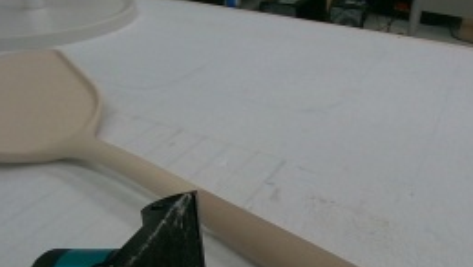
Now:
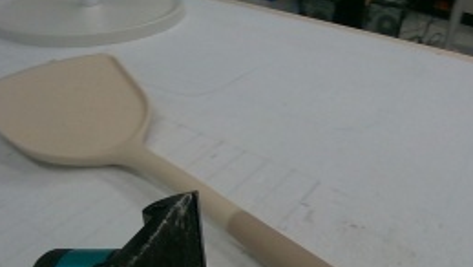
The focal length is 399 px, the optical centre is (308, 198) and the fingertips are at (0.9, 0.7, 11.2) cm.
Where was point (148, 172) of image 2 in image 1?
[102, 163]
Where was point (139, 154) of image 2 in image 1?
[92, 147]
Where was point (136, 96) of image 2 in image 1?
[85, 90]
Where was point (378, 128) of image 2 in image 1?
[343, 108]
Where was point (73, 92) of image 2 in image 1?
[15, 87]
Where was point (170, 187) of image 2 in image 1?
[129, 177]
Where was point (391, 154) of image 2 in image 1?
[357, 131]
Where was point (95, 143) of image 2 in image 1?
[42, 138]
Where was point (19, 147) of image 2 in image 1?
out of view
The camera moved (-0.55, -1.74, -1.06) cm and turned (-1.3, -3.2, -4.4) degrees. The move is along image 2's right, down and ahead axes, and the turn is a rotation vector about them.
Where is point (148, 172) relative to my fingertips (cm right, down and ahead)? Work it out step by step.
In image 1: (102, 163)
Lens distortion: small
With the camera's turn undone = (102, 163) rotated by (1.3, 3.2, 4.4) degrees = (132, 140)
Shift in y = 140 − 172 = -32 px
Pixels from centre = 140 − 198 = -58 px
Depth = (focal length × move down − pixels from centre × move ahead) ÷ shift = (399 × (-1.74) − (-58) × (-1.06)) ÷ (-32) = (-694.26 − 61.48) ÷ (-32) = -755.74 ÷ (-32) = 23.6 cm
Right of the camera = (x − centre x) × depth ÷ focal length = (148 − 308) × 23.6 ÷ 399 = -9.5 cm
Down from the camera = (y − centre y) × depth ÷ focal length = (172 − 198) × 23.6 ÷ 399 = -1.5 cm
From the fingertips = (right, down, depth) − fingertips = (-9.5, -1.5, 23.6) − (0.9, 0.7, 11.2) = (-10.4, -2.2, 12.4) cm
Between the fingers? no
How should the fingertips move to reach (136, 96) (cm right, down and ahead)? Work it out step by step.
In image 1: (85, 90)
Lens distortion: small
With the camera's turn undone = (85, 90) rotated by (1.3, 3.2, 4.4) degrees = (121, 68)
Shift in y = 68 − 96 = -28 px
Pixels from centre = 68 − 198 = -130 px
Depth = (focal length × move down − pixels from centre × move ahead) ÷ shift = (399 × (-1.74) − (-130) × (-1.06)) ÷ (-28) = (-694.26 − 137.8) ÷ (-28) = -832.06 ÷ (-28) = 29.7 cm
Right of the camera = (x − centre x) × depth ÷ focal length = (136 − 308) × 29.7 ÷ 399 = -12.8 cm
Down from the camera = (y − centre y) × depth ÷ focal length = (96 − 198) × 29.7 ÷ 399 = -7.6 cm
From the fingertips = (right, down, depth) − fingertips = (-12.8, -7.6, 29.7) − (0.9, 0.7, 11.2) = (-13.7, -8.3, 18.5) cm
Between the fingers? no
